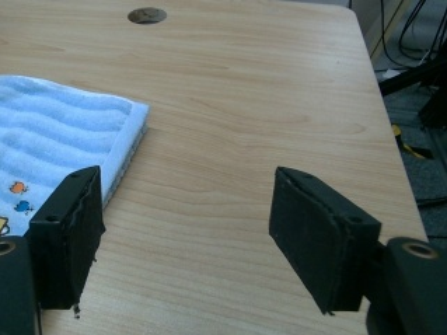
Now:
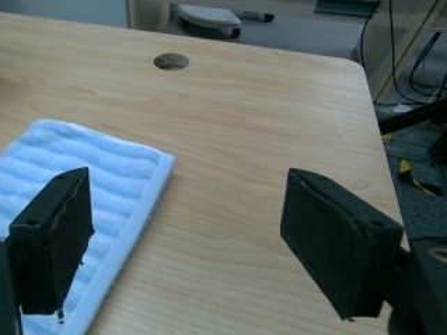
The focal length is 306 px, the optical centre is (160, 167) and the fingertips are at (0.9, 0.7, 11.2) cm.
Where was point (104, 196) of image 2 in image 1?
[70, 153]
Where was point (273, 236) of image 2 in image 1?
[261, 186]
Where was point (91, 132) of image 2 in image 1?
[55, 85]
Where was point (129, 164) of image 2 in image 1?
[98, 117]
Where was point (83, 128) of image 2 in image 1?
[45, 81]
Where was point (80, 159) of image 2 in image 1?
[42, 114]
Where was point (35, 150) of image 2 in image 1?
out of view
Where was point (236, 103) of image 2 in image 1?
[218, 53]
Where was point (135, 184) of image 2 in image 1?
[104, 137]
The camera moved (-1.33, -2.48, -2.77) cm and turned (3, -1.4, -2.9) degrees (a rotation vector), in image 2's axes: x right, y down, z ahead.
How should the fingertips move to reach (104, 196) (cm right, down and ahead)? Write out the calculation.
Same point in image 1: (70, 153)
Lens distortion: small
Corrected for the turn = (70, 153) rotated by (-3, 1.4, 2.9) degrees = (79, 165)
Parallax in y = 165 - 196 = -31 px
Pixels from centre = 165 - 167 = -2 px
Depth = (focal length · move down - pixels from centre · move ahead) / parallax = (306 · (-2.48) - (-2) · (-2.77)) / (-31) = (-758.88 - 5.54) / (-31) = -764.42 / (-31) = 24.7 cm
Right of the camera = (x - centre x) · depth / focal length = (104 - 160) · 24.7 / 306 = -4.5 cm
Down from the camera = (y - centre y) · depth / focal length = (196 - 167) · 24.7 / 306 = 2.3 cm
Offset = (right, down, depth) - fingertips = (-4.5, 2.3, 24.7) - (0.9, 0.7, 11.2) = (-5.4, 1.6, 13.5) cm
Between the fingers? no
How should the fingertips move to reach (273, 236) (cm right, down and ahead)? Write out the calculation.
Same point in image 1: (261, 186)
Lens distortion: small
Corrected for the turn = (261, 186) rotated by (-3, 1.4, 2.9) degrees = (268, 208)
Parallax in y = 208 - 236 = -28 px
Pixels from centre = 208 - 167 = 41 px
Depth = (focal length · move down - pixels from centre · move ahead) / parallax = (306 · (-2.48) - 41 · (-2.77)) / (-28) = (-758.88 - (-113.57)) / (-28) = -645.31 / (-28) = 23.0 cm
Right of the camera = (x - centre x) · depth / focal length = (273 - 160) · 23.0 / 306 = 8.5 cm
Down from the camera = (y - centre y) · depth / focal length = (236 - 167) · 23.0 / 306 = 5.2 cm
Offset = (right, down, depth) - fingertips = (8.5, 5.2, 23.0) - (0.9, 0.7, 11.2) = (7.6, 4.5, 11.8) cm
Between the fingers? no
